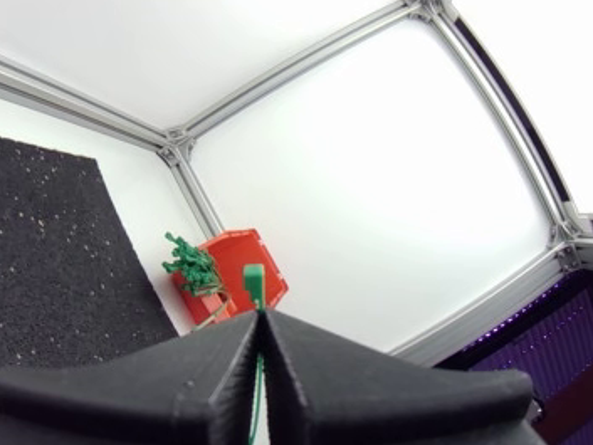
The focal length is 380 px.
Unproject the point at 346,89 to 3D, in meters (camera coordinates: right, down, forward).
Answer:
(0.125, -0.315, 0.868)

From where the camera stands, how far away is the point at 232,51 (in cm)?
70.0

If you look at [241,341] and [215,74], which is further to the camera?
[215,74]

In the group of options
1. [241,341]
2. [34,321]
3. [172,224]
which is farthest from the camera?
[172,224]

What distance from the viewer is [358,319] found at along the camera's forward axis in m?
0.869

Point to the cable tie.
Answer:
(254, 286)

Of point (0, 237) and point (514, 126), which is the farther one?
point (514, 126)

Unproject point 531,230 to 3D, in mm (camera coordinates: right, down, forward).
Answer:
(585, 23, 816)

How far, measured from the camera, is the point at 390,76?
0.855 m

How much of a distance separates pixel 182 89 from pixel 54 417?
30.95 inches

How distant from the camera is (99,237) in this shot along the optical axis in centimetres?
44.4

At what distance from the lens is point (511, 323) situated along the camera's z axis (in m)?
2.462

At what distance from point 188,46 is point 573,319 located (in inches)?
123.33

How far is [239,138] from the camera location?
0.899 metres

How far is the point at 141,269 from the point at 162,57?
1.208ft

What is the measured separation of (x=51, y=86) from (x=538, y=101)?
92.1cm

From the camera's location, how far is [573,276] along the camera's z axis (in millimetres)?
2375

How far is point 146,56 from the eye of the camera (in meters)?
0.564
